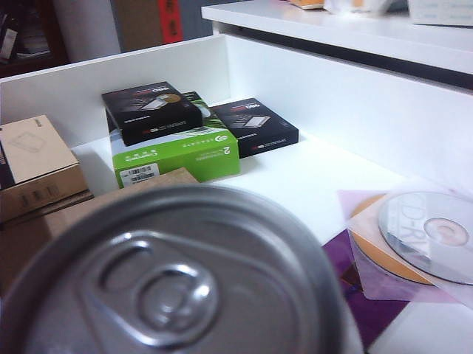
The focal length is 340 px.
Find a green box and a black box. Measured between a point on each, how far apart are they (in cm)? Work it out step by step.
Green box: pixel (205, 149), depth: about 38.2 cm
Black box: pixel (153, 110), depth: about 42.0 cm
Gap in the image plane: about 8.6 cm
Depth gap = 42.0 - 38.2 = 3.8 cm
Distance = sqrt(gap in the image plane^2 + depth gap^2) = sqrt(8.6^2 + 3.8^2) = 9.4 cm
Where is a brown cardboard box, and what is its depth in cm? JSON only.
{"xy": [40, 169], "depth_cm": 32.2}
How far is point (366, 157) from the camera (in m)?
0.421
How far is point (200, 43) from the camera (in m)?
0.549
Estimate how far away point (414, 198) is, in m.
0.359
